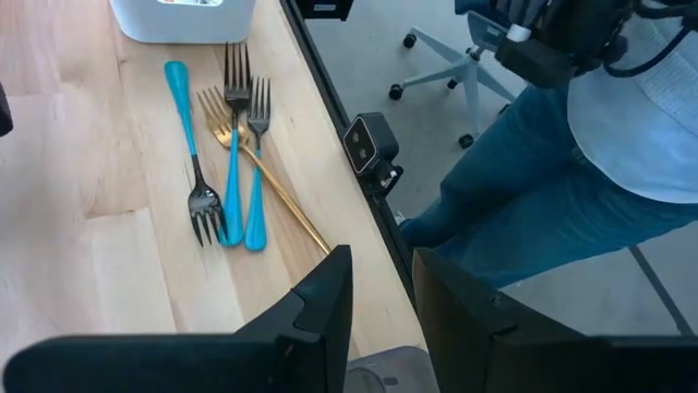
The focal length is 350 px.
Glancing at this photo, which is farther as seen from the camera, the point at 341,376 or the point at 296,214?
the point at 296,214

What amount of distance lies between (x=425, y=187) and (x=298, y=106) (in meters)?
1.152

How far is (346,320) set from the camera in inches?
3.30

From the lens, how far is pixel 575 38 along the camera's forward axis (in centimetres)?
29.1

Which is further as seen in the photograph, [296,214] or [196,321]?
[296,214]

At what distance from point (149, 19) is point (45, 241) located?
21.2 centimetres

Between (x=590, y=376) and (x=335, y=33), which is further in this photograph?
(x=335, y=33)

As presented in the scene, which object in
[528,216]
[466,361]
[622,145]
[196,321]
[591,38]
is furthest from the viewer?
[528,216]

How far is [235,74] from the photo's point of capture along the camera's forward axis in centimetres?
36.1

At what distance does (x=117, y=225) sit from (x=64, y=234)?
3.3cm

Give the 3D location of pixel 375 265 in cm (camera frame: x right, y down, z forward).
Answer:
(2.2, 6.0, 32.6)

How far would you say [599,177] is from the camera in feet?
1.882

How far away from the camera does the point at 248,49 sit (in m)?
0.386

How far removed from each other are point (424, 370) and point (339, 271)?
0.257 meters

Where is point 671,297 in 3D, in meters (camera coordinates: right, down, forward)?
(1.440, 0.437, 1.575)

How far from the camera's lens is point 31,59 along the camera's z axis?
0.305 m

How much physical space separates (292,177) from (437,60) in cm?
172.5

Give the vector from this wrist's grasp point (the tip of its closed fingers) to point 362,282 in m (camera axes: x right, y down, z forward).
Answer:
(-0.001, 0.054, 0.206)

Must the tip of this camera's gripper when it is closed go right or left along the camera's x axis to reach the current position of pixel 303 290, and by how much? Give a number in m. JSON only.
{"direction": "left", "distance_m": 0.020}

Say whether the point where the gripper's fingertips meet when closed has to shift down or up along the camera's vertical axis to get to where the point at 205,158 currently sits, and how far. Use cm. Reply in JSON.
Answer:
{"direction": "up", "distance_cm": 5.6}

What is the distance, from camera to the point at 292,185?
0.335m

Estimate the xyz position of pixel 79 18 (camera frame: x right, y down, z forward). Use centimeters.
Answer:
(-26.3, -17.6, 33.7)

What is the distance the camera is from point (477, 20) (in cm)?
127.5

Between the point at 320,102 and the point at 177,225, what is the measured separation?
0.195m

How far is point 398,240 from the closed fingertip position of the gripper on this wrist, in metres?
0.238

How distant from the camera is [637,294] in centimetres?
153.9

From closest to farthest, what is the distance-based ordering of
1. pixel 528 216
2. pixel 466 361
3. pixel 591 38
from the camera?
pixel 466 361 → pixel 591 38 → pixel 528 216
